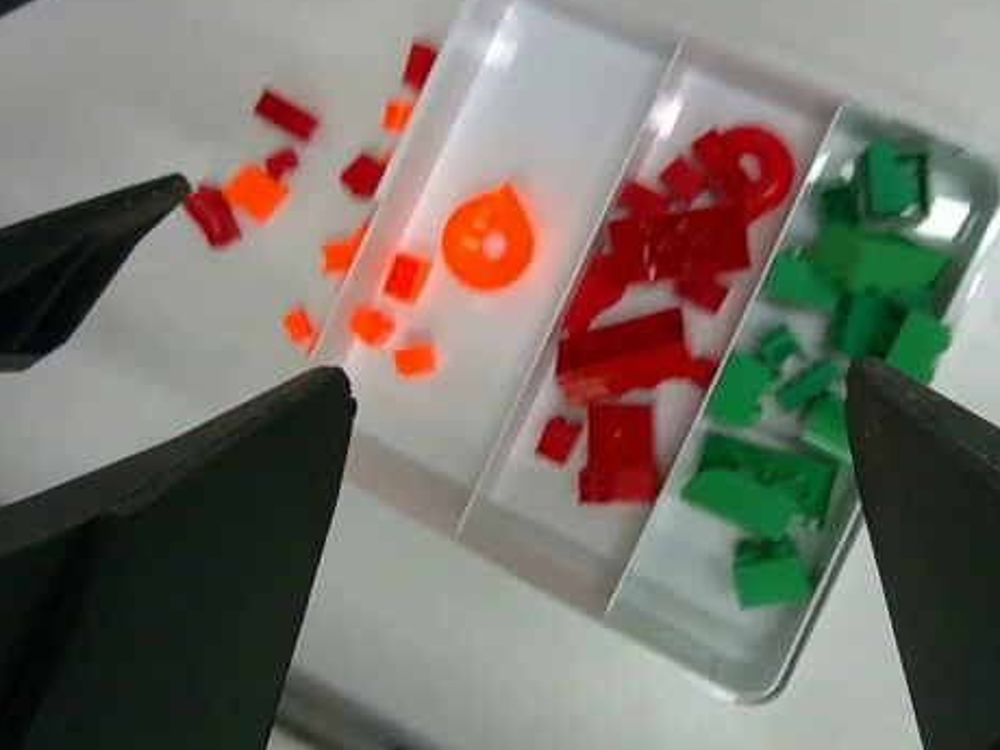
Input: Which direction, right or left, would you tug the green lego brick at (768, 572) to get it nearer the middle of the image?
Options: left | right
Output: left
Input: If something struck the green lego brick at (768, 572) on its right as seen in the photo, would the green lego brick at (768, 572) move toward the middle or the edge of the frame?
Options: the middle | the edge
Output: the middle
